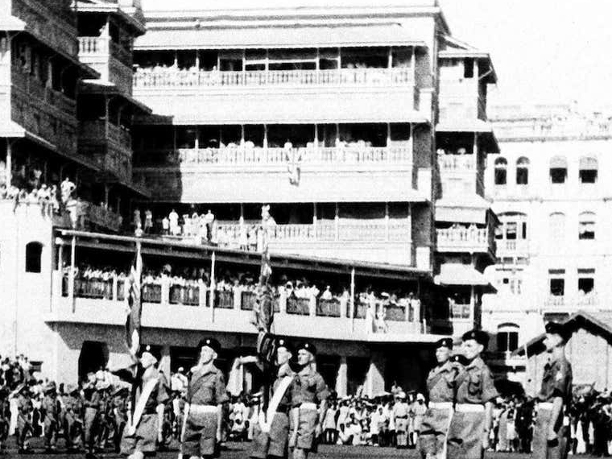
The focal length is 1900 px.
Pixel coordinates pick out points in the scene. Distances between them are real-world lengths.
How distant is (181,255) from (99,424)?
21.8 m

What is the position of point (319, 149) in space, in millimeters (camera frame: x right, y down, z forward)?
(540, -3278, 77832)

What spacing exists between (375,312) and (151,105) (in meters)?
14.5

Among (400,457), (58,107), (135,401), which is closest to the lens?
(135,401)

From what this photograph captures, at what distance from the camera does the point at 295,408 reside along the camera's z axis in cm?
2548

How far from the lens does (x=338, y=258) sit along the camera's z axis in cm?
7561

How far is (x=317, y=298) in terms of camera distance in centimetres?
6890

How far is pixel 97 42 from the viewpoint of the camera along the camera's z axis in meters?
72.2

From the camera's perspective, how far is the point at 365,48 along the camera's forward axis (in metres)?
78.4

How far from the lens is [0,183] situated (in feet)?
200

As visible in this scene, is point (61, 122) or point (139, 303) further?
point (61, 122)

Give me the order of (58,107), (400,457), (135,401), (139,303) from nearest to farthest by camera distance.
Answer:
1. (135,401)
2. (400,457)
3. (139,303)
4. (58,107)

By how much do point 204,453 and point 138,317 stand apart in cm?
3462

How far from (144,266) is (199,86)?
54.7 feet

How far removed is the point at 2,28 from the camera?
61151 mm

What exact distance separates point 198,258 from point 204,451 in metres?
42.4

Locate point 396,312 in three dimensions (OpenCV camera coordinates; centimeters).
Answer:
(347, 320, 7306)

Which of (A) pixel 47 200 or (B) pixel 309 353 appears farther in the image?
(A) pixel 47 200

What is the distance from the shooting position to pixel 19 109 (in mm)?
62565

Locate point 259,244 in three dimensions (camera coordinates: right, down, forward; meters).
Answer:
(-1.86, 0.60, 76.14)

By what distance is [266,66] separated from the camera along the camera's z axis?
78.6 meters

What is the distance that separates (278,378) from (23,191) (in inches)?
1493
